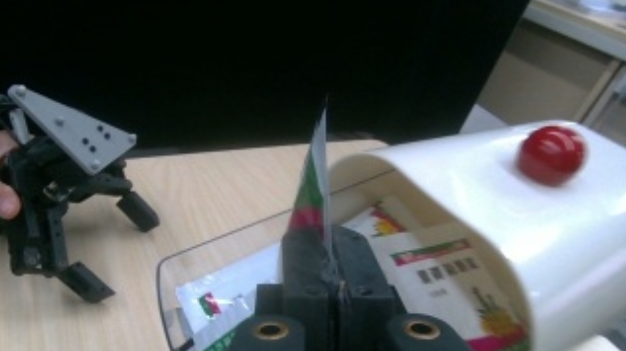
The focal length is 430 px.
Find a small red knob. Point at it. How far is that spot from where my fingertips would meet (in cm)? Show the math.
Where the fingertips would meet: at (313, 263), depth ≈ 11.2 cm
Small red knob: at (551, 150), depth ≈ 17.9 cm
Forward = object depth - fingertip depth = 17.9 - 11.2 = 6.7 cm
Right of the fingertips ≈ 10.6 cm
Down from the fingertips ≈ -4.2 cm
Straight-line distance = √(forward² + right² + down²) = √(6.7² + 10.6² + (-4.2)²) = 13.2 cm
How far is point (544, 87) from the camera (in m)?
1.510
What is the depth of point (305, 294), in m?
0.081
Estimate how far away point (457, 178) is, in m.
0.175
